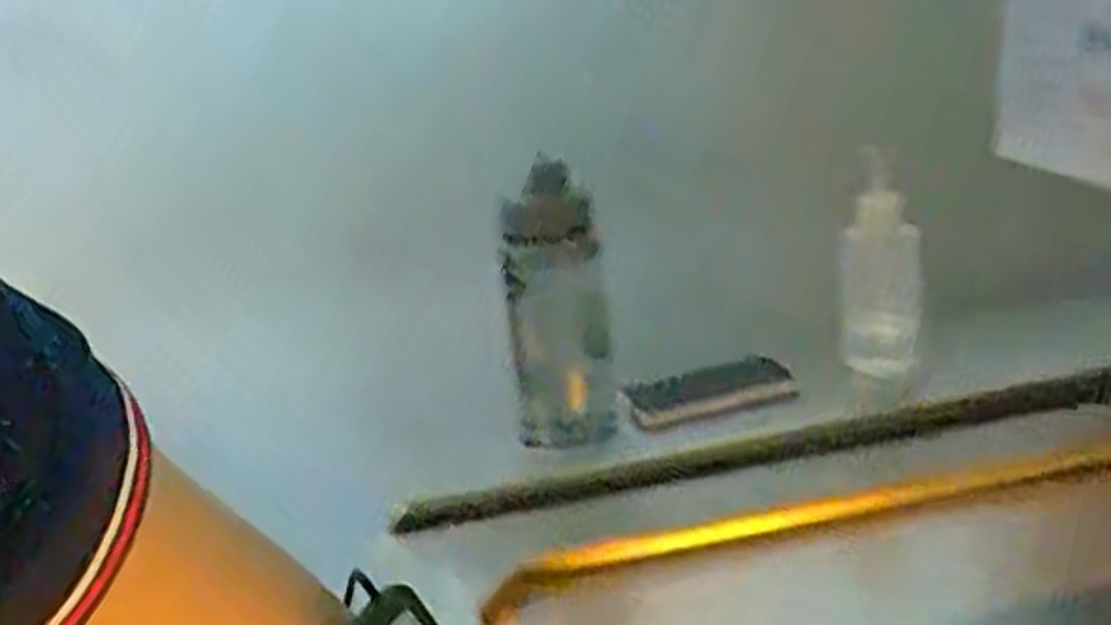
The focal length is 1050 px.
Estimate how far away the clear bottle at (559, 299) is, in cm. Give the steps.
Opposite edges: (540, 152), (576, 445)
True span: about 25.1 cm
Span in the image = sqrt((576 - 540)^2 + (445 - 152)^2) = 295 px
Distance from the camera = focal length * true span / span in the image = 1050 * 25.1 / 295 = 89.3 cm
